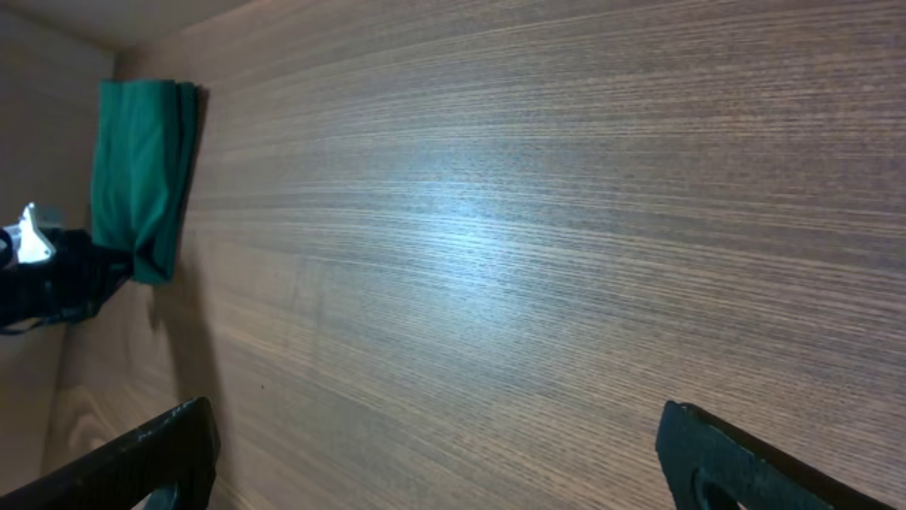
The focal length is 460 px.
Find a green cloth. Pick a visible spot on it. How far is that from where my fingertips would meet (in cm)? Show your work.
Where the fingertips would meet: pixel (447, 422), depth ≈ 9.5 cm
Green cloth: pixel (149, 106), depth ≈ 54.8 cm
Forward = object depth − fingertip depth = 54.8 − 9.5 = 45.3 cm
Right of the fingertips ≈ -36.0 cm
Down from the fingertips ≈ -21.1 cm
Total distance = √(forward² + right² + down²) = √(45.3² + (-36.0)² + (-21.1)²) = 61.6 cm
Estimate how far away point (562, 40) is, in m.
0.289
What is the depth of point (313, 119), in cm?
43.2
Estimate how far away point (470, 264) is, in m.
0.310
